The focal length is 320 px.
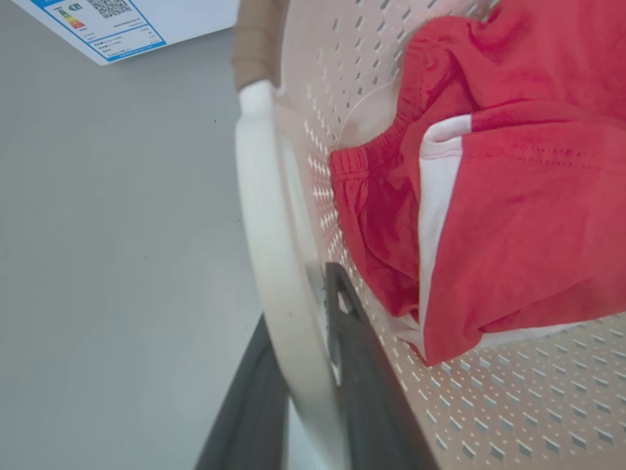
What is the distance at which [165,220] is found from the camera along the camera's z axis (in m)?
0.298

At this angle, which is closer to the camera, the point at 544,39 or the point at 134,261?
the point at 544,39

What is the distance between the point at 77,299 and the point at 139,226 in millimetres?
103

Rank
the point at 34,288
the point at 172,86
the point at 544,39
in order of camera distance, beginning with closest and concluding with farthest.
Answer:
the point at 544,39, the point at 172,86, the point at 34,288

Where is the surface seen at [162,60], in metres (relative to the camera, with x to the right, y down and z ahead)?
(-0.131, -0.152, 0.270)

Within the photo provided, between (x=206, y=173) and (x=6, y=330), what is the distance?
28.1cm

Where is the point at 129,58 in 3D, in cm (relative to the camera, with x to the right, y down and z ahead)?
(-16.1, -15.5, 27.2)

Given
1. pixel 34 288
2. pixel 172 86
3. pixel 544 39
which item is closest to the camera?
pixel 544 39

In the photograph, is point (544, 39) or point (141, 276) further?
point (141, 276)

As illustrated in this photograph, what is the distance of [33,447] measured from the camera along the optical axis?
344mm

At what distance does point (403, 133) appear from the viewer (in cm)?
17.5

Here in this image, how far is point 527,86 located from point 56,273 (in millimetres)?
413

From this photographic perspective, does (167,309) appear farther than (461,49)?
Yes

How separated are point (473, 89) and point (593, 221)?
86 mm

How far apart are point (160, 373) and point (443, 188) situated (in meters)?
0.313

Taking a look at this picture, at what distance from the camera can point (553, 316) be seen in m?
0.173

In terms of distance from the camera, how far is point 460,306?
0.166 meters

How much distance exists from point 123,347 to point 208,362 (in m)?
0.097

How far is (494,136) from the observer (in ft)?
0.470

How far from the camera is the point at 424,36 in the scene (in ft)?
0.505

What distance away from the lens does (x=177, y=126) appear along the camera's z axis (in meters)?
0.281

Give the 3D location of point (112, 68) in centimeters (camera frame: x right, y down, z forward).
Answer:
(-17.7, -14.7, 27.4)

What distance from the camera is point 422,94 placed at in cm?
16.4
